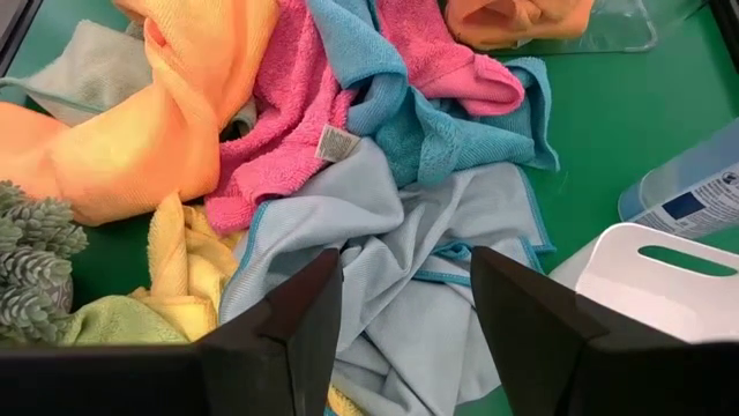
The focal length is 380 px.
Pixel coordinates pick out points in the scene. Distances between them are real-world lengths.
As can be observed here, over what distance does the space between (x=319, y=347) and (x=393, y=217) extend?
0.180 metres

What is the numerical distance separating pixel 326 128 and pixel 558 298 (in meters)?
0.217

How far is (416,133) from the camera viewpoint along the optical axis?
0.282 m

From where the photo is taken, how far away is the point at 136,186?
0.259m

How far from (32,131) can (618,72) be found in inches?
21.49

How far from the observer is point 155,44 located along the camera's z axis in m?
0.240

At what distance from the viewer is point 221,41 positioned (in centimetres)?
27.8

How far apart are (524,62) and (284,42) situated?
0.681 ft

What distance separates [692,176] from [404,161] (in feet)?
0.634

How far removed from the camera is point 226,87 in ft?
0.942

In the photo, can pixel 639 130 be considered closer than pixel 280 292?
No

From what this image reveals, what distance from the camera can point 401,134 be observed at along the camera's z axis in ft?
0.925

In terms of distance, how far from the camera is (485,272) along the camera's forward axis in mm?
92

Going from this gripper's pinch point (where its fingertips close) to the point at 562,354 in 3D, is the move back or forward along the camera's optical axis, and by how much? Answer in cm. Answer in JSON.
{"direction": "back", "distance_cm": 4.6}

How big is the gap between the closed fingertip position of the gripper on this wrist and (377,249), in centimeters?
12.9

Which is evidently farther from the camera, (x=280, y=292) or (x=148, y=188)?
(x=148, y=188)

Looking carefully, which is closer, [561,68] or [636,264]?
[636,264]

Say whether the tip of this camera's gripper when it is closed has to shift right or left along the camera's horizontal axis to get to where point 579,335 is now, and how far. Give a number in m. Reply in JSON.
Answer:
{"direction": "right", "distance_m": 0.023}

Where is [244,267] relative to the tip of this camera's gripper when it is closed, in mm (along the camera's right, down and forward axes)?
(-82, 17, 107)

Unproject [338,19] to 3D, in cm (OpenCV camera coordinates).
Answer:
(-2.2, -13.7, 27.3)

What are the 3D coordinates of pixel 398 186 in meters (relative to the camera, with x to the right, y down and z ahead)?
(0.023, -0.015, 0.287)

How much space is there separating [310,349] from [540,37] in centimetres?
38.6

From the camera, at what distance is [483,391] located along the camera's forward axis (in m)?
0.254

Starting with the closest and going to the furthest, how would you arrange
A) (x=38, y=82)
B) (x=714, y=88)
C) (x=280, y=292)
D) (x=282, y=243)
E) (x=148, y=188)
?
(x=280, y=292)
(x=282, y=243)
(x=148, y=188)
(x=38, y=82)
(x=714, y=88)

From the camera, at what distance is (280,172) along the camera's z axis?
0.854 ft

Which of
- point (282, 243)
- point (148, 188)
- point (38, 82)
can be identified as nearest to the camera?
point (282, 243)

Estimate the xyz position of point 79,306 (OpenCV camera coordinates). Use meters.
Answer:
(-0.215, 0.075, 0.275)
